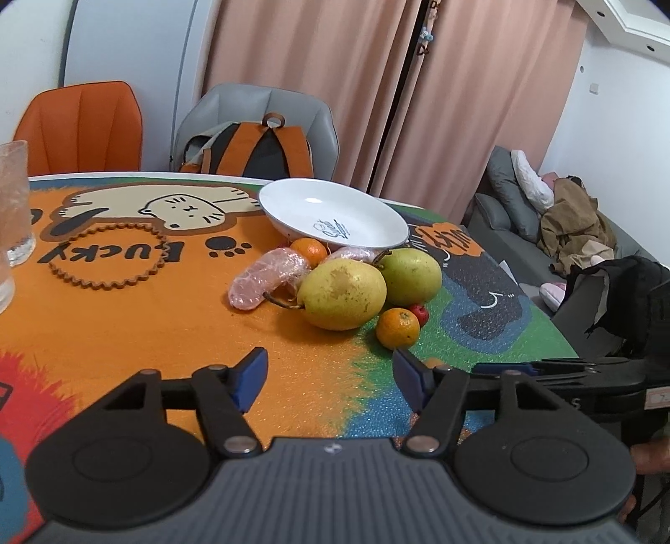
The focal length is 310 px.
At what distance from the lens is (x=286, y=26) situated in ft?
3.62

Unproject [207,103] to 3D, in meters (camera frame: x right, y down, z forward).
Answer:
(-0.357, -0.503, 0.743)

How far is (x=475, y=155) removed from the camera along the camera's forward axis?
1808 millimetres

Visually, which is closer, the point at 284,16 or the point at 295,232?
the point at 295,232

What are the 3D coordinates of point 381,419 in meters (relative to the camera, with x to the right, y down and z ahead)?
(0.036, 0.103, 0.210)

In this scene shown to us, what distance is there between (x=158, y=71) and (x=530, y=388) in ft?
3.88

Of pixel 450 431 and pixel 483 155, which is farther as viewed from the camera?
pixel 483 155

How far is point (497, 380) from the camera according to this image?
9.0cm

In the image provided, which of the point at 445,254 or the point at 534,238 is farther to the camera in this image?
the point at 534,238

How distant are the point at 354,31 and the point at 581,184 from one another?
204.4 centimetres

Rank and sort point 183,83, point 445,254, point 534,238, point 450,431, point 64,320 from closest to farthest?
point 450,431
point 64,320
point 445,254
point 183,83
point 534,238

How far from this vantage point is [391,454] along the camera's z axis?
0.06 meters

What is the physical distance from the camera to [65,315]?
194 millimetres

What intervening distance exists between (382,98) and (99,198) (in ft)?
4.85

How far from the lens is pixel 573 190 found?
1.66 meters

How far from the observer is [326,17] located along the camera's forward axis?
110.5 cm

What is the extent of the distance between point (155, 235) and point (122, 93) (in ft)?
2.66

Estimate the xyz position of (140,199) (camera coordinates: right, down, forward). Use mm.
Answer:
(-277, -114, 380)

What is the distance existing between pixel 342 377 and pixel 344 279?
76 millimetres

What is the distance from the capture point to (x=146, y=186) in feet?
1.37

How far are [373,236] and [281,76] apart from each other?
1284 millimetres

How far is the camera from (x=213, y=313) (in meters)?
0.25

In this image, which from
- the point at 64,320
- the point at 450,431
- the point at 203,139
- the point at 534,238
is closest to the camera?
the point at 450,431
